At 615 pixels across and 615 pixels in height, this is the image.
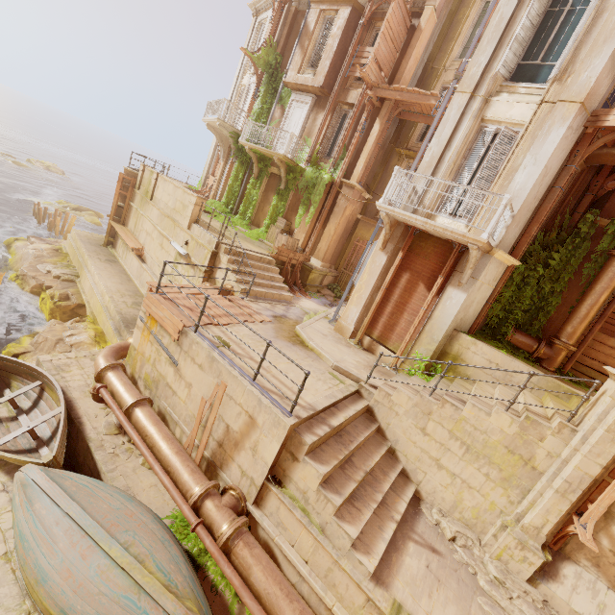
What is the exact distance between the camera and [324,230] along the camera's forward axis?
16.4 metres

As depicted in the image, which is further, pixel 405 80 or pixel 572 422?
pixel 405 80

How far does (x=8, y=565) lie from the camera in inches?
203

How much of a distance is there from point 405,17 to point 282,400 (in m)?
17.0

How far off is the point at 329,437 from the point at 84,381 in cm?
745

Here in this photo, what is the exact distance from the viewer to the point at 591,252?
909 cm

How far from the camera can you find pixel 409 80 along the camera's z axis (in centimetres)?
1449

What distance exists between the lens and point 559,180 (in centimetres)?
834

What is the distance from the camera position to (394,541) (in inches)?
233

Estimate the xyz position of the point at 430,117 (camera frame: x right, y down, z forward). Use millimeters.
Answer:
(5807, -8925, 14461)

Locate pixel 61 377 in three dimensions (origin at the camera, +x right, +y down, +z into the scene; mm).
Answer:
(-7005, 1988, 8773)

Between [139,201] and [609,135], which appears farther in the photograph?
[139,201]

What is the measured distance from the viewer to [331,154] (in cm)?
1673

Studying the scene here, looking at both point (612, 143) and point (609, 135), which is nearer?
point (609, 135)

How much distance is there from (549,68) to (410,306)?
742cm

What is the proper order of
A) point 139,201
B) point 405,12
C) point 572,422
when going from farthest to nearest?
point 139,201, point 405,12, point 572,422

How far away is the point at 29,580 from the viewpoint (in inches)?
186

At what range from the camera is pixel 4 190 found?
33781mm

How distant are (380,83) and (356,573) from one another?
17712 mm

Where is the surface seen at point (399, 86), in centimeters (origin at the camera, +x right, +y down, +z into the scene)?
(392, -947, 1314)

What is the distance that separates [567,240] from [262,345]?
9375 millimetres

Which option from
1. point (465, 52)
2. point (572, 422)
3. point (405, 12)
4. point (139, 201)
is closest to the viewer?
point (572, 422)

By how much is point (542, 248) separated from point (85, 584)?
13048 millimetres
